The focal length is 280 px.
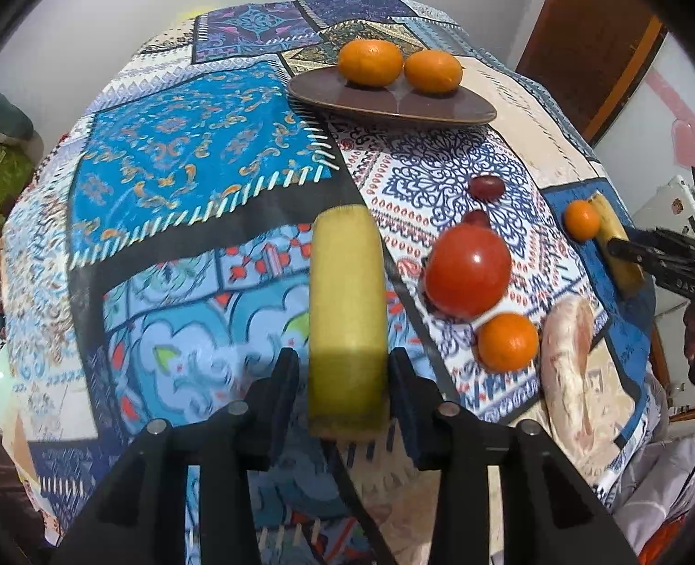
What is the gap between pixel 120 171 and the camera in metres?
0.156

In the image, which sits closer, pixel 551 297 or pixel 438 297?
pixel 438 297

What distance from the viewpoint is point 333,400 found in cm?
9.6

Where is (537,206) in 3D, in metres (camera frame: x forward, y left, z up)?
(0.192, -0.161, 0.065)

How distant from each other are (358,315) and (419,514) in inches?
4.09

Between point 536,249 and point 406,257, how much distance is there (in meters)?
0.104

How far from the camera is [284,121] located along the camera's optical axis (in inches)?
7.59

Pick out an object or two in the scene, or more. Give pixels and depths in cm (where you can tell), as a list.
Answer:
- brown plate (390, 102): 22.5 cm
- wooden door (586, 54)
- tomato (467, 271): 12.3 cm
- peeled citrus segment (568, 351): 11.7 cm

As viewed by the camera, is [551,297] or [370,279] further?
[551,297]

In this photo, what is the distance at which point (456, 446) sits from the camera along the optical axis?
0.195 ft

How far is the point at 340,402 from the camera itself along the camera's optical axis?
95 mm

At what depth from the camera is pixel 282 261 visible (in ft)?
0.500

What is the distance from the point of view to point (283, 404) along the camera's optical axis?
0.082 meters

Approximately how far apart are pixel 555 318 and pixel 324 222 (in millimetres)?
146

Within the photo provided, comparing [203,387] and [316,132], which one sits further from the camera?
[316,132]

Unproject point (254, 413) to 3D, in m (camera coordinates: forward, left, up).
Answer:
(0.074, 0.028, -0.039)

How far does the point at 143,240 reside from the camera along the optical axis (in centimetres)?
15.2

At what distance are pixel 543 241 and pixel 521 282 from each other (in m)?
0.050
